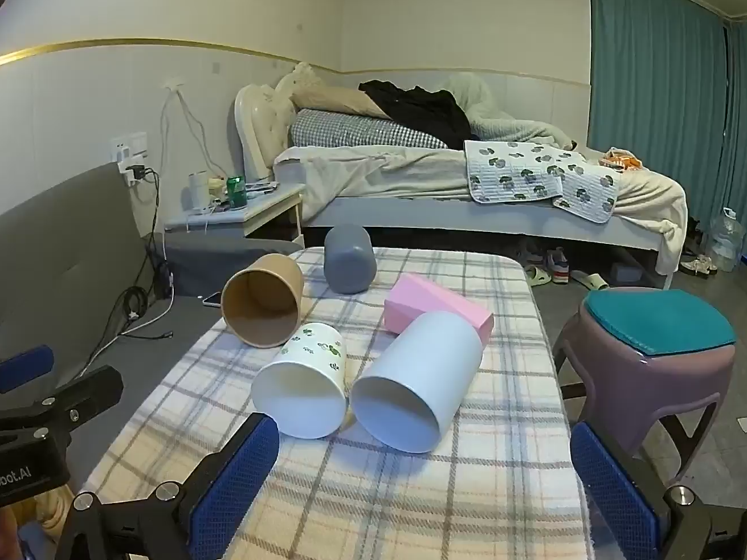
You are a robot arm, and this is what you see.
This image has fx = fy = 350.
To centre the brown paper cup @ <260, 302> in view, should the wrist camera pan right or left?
Left.
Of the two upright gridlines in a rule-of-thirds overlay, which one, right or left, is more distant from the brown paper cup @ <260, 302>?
Right.
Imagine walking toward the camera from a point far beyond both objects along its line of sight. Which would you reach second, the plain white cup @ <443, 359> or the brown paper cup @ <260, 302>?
The plain white cup.
